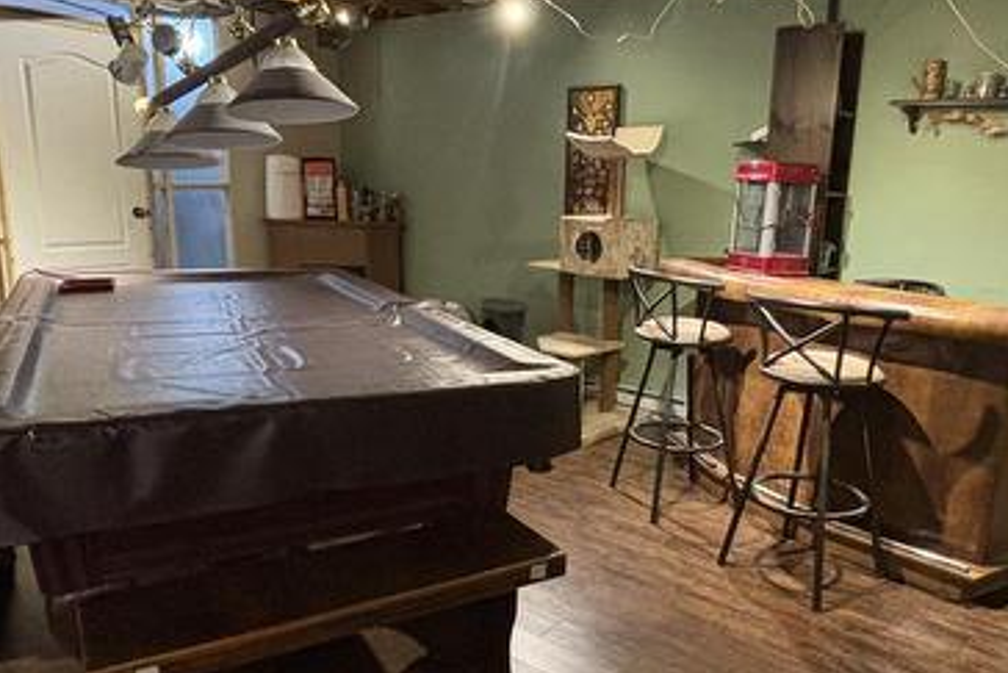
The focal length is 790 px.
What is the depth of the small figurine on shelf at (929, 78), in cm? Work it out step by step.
Edges: (931, 57), (931, 99)
Physical size ~ 18.8 cm
Size in the image = 99 - 57 = 42 px
Distance from the camera = focal length * physical size / size in the image = 790 * 18.8 / 42 = 353.6 cm
